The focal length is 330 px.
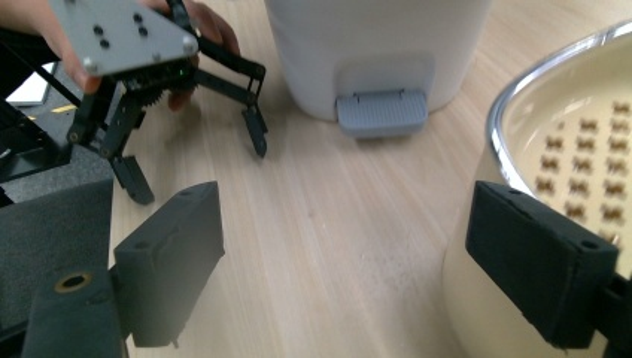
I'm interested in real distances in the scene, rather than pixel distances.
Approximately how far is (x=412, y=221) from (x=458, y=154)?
0.238ft

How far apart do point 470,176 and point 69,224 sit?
1.265 ft

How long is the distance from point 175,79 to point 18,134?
1401 mm

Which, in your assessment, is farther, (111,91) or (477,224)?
(111,91)

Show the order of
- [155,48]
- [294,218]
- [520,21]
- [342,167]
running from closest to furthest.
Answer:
[155,48] < [294,218] < [342,167] < [520,21]

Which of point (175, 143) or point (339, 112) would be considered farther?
point (175, 143)

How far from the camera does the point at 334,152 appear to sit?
268mm

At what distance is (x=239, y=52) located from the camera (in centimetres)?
25.8

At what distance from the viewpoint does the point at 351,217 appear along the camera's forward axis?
234mm

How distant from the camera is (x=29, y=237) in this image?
327 mm

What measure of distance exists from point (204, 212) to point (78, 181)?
1.351 meters

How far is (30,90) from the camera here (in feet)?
4.753

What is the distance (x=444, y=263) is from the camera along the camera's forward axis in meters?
0.203

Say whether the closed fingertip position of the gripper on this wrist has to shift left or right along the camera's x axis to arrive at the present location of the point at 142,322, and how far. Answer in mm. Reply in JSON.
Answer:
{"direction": "left", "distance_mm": 39}

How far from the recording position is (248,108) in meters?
0.253

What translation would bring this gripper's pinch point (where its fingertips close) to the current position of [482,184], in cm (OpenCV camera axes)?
(3.7, -0.5, -2.4)

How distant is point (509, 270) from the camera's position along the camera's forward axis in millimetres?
77

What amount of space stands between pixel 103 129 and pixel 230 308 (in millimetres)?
162

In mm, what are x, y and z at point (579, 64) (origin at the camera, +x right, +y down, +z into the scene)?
(102, -44, 124)

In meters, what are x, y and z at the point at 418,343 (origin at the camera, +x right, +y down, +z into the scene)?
(0.059, 0.095, 0.185)

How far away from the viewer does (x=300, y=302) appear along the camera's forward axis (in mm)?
204

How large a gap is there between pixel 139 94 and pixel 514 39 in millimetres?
354

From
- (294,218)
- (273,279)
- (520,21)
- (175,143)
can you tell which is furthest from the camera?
(520,21)

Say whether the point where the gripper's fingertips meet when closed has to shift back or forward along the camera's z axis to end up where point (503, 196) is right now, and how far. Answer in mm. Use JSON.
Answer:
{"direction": "back", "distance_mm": 34}

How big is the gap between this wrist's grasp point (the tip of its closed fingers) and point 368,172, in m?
0.145

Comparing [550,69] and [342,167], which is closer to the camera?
[550,69]

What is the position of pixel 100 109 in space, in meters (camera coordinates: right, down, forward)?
(-0.151, -0.048, 0.227)
